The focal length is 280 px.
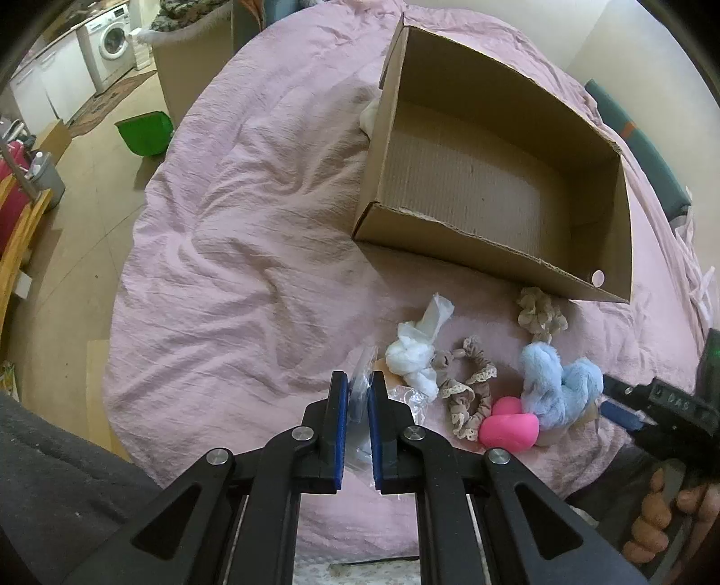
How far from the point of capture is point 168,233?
218 mm

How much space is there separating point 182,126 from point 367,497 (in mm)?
405

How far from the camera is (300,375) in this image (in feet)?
0.608

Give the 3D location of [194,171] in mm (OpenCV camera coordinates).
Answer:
(-169, -140, 228)

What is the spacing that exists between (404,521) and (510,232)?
28.2cm

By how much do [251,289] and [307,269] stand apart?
0.146ft

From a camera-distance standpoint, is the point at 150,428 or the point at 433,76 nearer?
the point at 150,428

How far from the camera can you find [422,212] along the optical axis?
245 mm

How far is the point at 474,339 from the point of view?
207 mm

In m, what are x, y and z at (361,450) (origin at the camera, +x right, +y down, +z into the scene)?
(0.002, 0.063, 0.109)

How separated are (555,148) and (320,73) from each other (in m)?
0.342

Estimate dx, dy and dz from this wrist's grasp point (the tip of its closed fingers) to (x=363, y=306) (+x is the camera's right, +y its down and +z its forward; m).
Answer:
(0.005, -0.035, 0.070)

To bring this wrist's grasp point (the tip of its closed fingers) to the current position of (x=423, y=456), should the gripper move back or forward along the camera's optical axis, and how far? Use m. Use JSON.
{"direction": "back", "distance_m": 0.068}

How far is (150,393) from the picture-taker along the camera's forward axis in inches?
6.14

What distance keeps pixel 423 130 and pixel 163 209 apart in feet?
0.923

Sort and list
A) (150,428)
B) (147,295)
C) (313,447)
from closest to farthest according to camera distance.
(313,447) → (150,428) → (147,295)

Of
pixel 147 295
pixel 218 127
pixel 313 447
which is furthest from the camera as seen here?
pixel 218 127

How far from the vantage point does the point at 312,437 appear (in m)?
0.071

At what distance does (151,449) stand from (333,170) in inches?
11.39

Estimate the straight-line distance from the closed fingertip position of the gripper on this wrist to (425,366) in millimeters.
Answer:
71

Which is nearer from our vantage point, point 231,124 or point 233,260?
point 233,260

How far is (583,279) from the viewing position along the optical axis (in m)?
0.251

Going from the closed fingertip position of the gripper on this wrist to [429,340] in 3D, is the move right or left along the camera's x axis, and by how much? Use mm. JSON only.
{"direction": "right", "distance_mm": 50}

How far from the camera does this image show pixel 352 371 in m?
0.187

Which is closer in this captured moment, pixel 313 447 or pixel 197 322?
pixel 313 447

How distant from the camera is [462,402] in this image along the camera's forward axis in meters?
0.188

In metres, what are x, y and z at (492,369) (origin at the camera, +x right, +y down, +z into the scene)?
(0.101, 0.047, 0.185)
